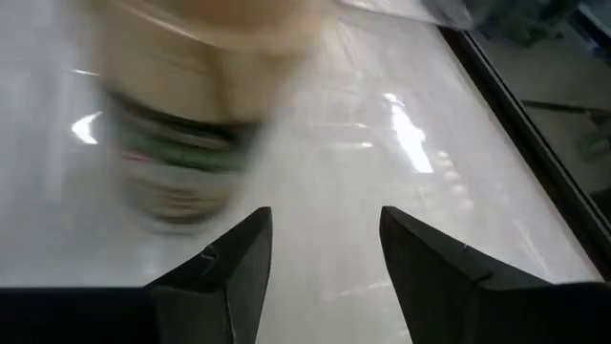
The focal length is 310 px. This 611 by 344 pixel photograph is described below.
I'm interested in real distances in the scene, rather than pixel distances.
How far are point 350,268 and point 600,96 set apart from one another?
338.8 centimetres

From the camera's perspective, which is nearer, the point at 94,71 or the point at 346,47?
the point at 94,71

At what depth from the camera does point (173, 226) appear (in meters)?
0.15

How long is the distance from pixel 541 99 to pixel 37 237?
7.972 ft

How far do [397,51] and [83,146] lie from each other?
11.12 inches

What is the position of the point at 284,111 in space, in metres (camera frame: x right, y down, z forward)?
(-0.014, -0.041, 0.211)

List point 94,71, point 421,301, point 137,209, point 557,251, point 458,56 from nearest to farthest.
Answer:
point 421,301 → point 137,209 → point 94,71 → point 557,251 → point 458,56

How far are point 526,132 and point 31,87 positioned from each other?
0.39 metres

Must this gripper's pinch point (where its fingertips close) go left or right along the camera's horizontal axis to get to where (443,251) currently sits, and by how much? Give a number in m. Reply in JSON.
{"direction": "right", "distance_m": 0.021}

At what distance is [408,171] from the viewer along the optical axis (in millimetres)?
228

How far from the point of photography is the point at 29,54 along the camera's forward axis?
16.1cm

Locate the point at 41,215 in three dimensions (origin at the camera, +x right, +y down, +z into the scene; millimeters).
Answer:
(-110, 18, 128)

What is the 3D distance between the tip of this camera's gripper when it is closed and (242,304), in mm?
49

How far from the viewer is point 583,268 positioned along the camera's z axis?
25.2 cm

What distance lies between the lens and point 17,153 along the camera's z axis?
0.14 metres

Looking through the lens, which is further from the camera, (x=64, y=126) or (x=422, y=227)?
(x=64, y=126)

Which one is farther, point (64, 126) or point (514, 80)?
point (514, 80)

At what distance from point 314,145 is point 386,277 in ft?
0.30

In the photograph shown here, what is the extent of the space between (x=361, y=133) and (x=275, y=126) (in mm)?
67

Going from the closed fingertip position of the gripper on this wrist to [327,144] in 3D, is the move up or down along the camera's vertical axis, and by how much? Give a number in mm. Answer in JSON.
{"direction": "up", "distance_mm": 37}

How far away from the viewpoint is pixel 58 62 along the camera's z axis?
6.53 inches

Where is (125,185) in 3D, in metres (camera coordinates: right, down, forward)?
(-0.086, 0.007, 0.146)

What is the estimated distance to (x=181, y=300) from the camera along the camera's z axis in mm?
42

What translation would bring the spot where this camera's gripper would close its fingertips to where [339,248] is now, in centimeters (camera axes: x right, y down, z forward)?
(0.9, 2.5, 6.5)

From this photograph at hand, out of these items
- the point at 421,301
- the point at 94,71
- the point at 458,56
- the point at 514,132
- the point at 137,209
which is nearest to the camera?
the point at 421,301

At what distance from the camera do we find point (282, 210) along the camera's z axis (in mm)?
173

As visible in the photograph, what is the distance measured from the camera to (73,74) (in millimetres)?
166
